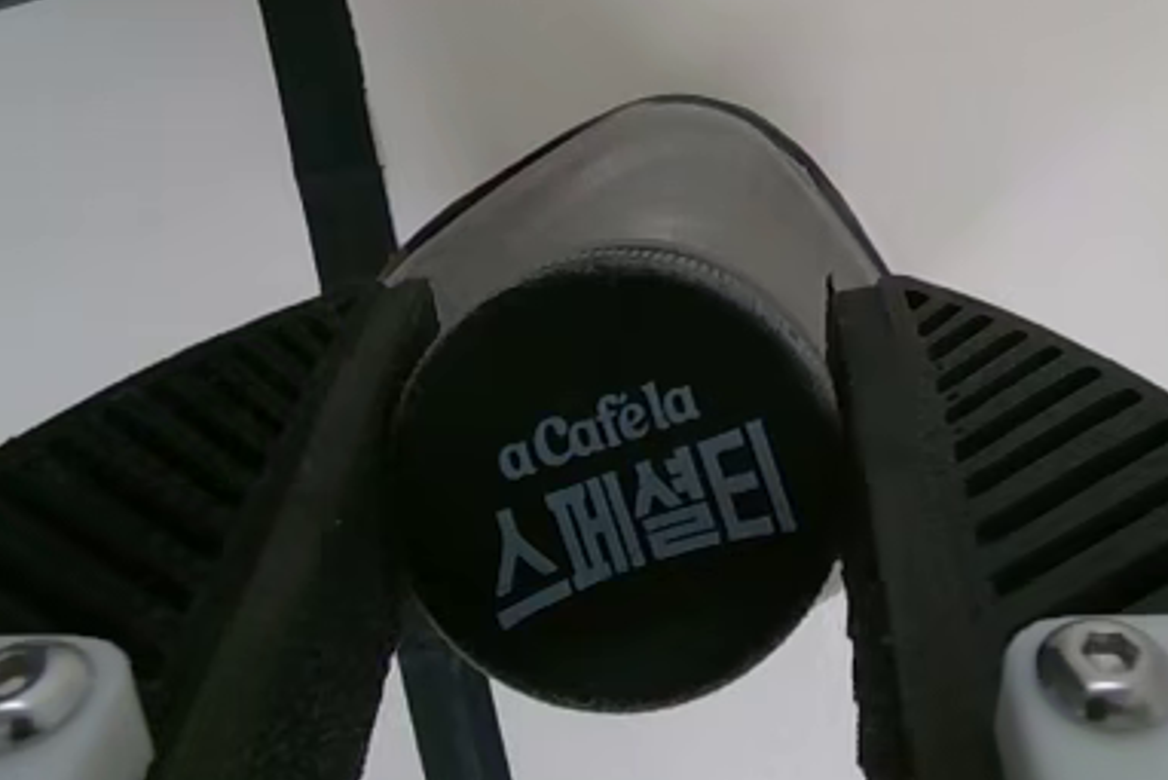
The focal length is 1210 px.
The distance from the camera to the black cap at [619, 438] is 10 centimetres.
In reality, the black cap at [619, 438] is 4 centimetres wide.
